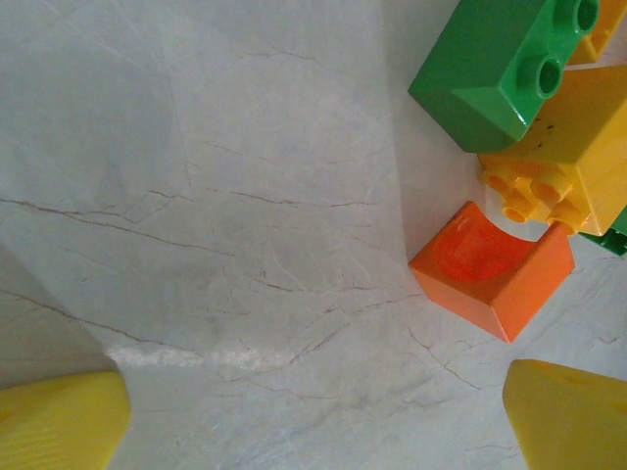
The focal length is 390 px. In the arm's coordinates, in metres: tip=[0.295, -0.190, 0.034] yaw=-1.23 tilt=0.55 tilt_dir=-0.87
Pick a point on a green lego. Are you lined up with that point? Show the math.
Green lego: at (500, 56)
Going straight down, the gripper lands at: (277, 346)
Error right in the picture ~ 0.043 m
Error up in the picture ~ 0.075 m
Picture right, in the arm's axes = (cos(yaw), sin(yaw)) = (cos(-1.23), sin(-1.23)) = (0.334, -0.942)
Picture up, in the arm's axes = (-sin(yaw), cos(yaw)) = (0.942, 0.334)
Move = error right * picture right + error up * picture up = 0.043 * (0.334, -0.942) + 0.075 * (0.942, 0.334) = (0.085, -0.015) m
New position = tip + move = (0.295, -0.190) + (0.085, -0.015) = (0.380, -0.205) m
Length of the move = sqrt(0.085**2 + (-0.015)**2) = 0.086 m
Lined up (within 0.02 m)? 0.086 >= 0.02, so no
